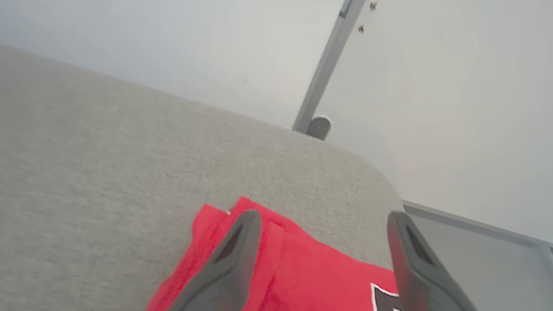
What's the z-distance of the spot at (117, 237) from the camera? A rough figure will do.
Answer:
0.25 m
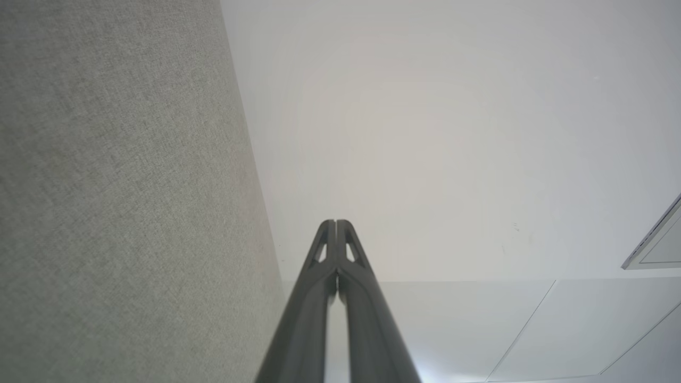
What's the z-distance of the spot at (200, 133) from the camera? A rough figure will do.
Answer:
0.24 m
